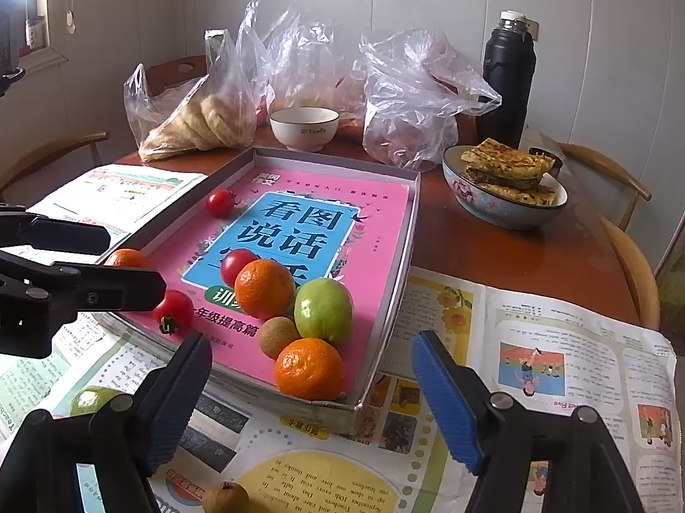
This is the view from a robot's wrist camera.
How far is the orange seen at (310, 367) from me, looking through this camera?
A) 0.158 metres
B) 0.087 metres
A
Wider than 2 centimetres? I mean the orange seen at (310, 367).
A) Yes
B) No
A
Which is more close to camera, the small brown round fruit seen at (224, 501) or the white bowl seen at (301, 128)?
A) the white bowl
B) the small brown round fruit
B
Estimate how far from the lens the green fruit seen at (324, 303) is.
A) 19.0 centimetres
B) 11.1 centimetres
A
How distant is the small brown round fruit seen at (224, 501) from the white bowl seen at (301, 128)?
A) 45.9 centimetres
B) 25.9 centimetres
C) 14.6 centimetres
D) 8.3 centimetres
A
